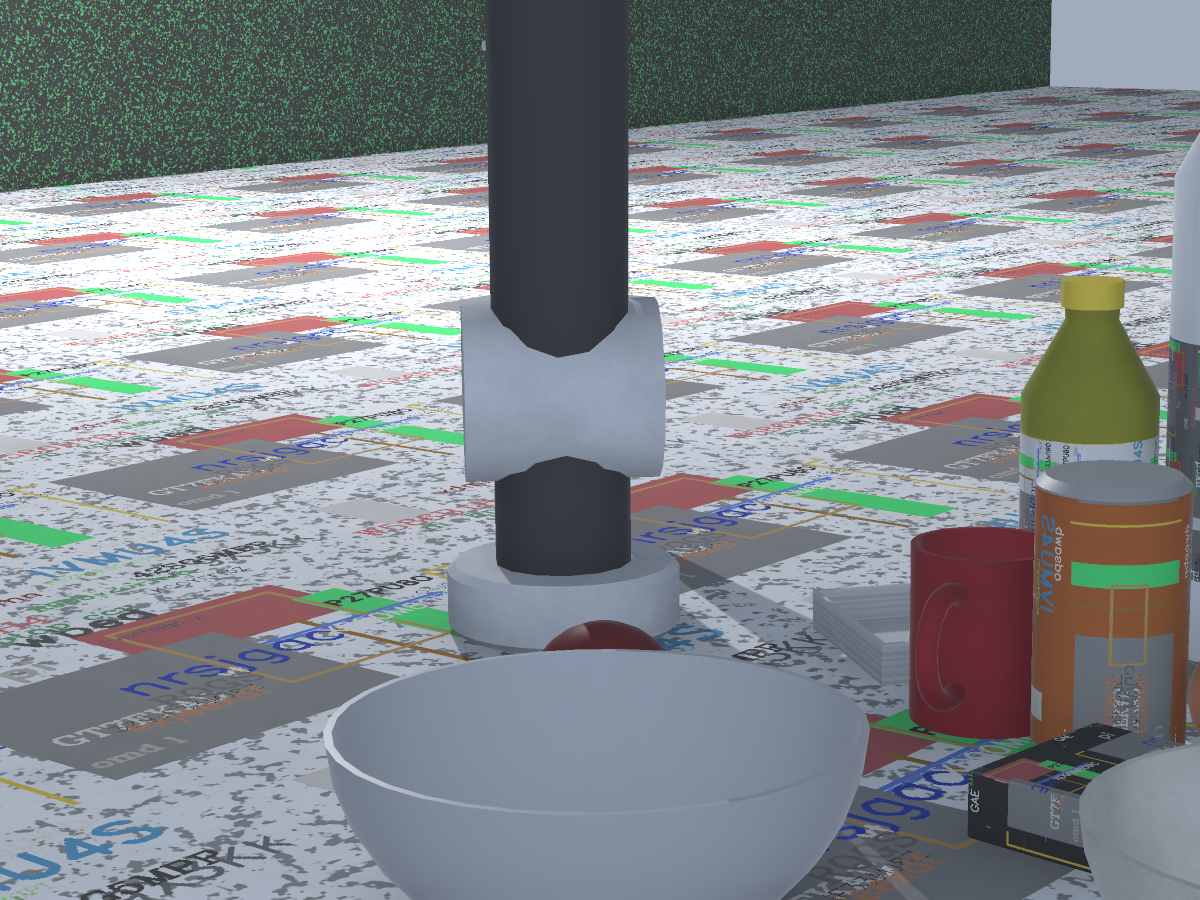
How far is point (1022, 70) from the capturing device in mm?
5951

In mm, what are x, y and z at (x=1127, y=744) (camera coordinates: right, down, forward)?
(212, 118, 1013)

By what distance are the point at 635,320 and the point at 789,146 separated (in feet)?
10.382

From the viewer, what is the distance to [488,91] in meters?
1.222

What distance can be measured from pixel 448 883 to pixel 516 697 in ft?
0.526

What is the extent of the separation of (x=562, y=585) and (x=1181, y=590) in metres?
0.323

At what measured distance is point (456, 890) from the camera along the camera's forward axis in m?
0.834

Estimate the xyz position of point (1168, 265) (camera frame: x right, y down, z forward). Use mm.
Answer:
(611, -198, 2713)

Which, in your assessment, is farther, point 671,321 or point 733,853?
point 671,321

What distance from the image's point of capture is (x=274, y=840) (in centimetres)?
99.8

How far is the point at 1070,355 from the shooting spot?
3.959 feet

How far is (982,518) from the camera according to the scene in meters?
1.537

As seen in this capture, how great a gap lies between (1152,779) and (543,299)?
45.7 cm

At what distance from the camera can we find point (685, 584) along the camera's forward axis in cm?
138.8

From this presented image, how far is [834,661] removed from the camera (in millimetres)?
1236

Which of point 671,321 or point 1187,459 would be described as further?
point 671,321

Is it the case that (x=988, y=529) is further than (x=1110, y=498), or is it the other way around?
(x=988, y=529)
